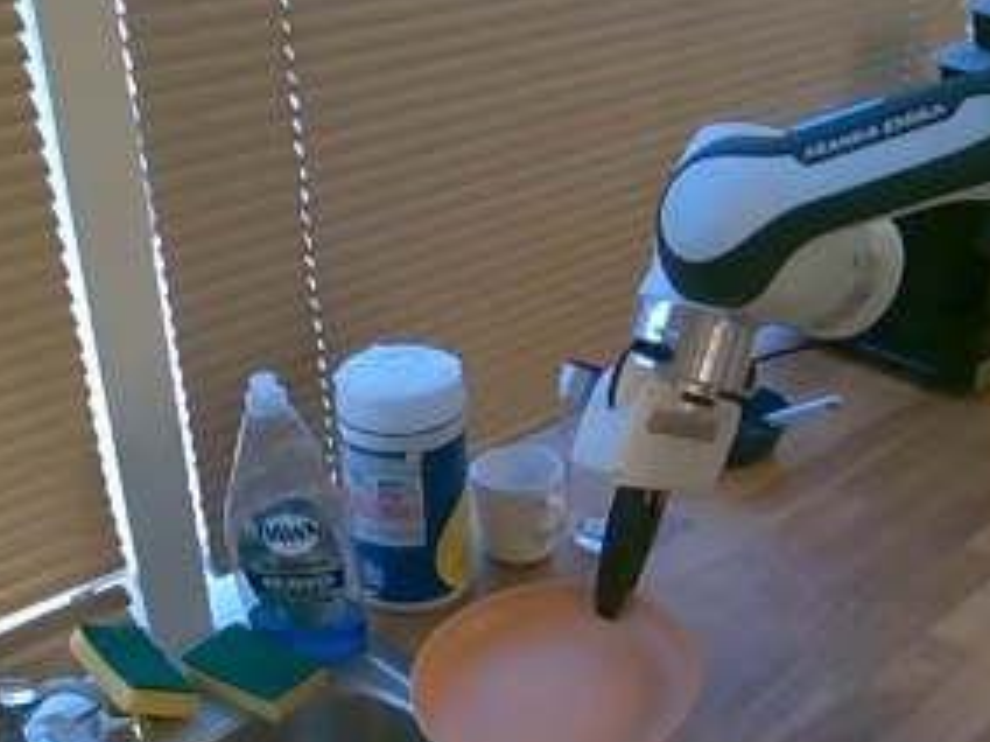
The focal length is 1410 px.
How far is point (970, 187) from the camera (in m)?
0.77
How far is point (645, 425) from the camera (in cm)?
93.8
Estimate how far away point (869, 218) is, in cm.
80.6
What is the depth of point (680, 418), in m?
1.00
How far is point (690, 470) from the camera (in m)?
1.04
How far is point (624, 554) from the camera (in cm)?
102.3
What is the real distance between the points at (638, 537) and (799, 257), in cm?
25.1
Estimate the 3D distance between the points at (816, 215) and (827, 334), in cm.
14.2
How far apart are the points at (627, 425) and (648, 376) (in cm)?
3.6
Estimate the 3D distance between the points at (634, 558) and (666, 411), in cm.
11.5
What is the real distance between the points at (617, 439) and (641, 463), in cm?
3.1
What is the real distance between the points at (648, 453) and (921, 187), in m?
0.27
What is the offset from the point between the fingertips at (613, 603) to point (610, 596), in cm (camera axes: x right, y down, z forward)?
-0.3, -0.6, -0.7
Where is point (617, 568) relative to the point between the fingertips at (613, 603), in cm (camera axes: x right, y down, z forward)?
0.2, -2.6, -1.4
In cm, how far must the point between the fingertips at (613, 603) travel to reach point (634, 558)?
4.3
